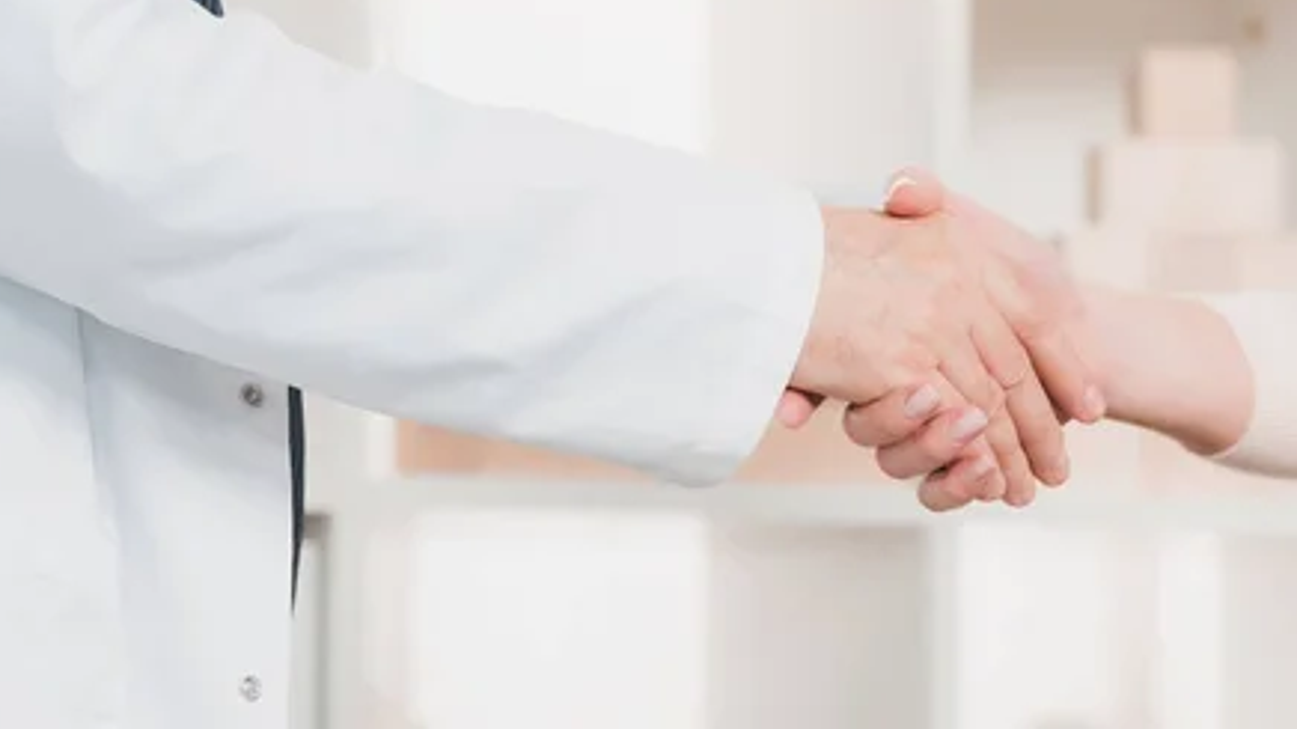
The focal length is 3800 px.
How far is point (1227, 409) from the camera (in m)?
1.78
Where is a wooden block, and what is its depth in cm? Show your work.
Pixel: (1191, 188)
Endpoints: (1093, 185), (1283, 188)
Apparent size = √((1283 - 1093)² + (188 - 185)²) = 190 px
Physical size ≈ 10.8 cm
Distance from the camera = focal length · physical size / apparent size = 3800 · 10.8 / 190 = 216.0 cm
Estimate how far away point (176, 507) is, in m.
1.51
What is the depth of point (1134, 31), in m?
2.41
